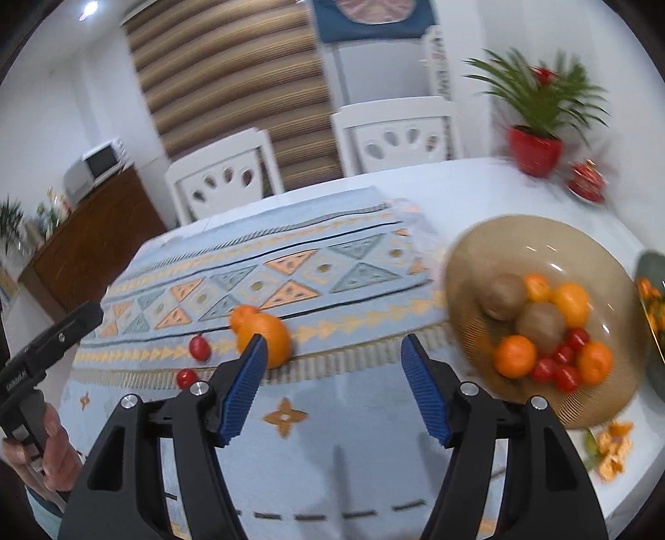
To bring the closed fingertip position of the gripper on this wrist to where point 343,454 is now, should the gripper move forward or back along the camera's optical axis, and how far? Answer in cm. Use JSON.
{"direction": "forward", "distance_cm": 5.1}

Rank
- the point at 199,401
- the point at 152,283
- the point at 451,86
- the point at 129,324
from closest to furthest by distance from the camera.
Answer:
the point at 199,401 < the point at 129,324 < the point at 152,283 < the point at 451,86

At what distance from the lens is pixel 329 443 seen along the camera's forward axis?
191mm

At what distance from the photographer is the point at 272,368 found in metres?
0.244

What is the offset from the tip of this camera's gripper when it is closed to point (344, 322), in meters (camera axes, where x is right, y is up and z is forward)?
(0.012, -0.017, 0.155)

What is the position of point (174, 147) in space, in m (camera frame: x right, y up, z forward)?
(-1.178, 0.945, 1.470)

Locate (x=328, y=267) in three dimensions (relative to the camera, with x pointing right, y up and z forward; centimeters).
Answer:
(-0.5, 1.0, 34.9)

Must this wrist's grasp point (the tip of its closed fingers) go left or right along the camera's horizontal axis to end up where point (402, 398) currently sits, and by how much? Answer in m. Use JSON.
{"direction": "right", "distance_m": 0.062}

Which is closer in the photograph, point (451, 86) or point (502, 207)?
point (502, 207)

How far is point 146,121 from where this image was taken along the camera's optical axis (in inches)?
50.00

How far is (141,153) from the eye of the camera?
4.601ft

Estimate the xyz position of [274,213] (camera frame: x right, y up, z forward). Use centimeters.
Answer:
(-12.3, 12.8, 52.2)

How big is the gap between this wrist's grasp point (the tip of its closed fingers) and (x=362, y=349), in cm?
13.6

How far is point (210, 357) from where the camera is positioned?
0.285 metres

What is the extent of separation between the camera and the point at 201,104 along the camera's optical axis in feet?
4.299

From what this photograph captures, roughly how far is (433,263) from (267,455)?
0.955ft

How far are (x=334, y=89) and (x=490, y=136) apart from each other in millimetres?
684

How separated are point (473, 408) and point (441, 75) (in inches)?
37.33

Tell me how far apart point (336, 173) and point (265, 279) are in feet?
5.255

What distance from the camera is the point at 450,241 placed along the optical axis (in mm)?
353

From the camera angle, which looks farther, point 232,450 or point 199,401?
point 232,450

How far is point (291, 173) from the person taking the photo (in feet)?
5.775

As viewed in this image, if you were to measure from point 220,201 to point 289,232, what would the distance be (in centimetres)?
42.3

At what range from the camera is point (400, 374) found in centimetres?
22.5

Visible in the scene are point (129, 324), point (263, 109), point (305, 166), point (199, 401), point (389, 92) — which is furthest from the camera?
point (305, 166)

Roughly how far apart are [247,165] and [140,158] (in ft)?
5.113

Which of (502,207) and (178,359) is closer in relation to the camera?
(178,359)
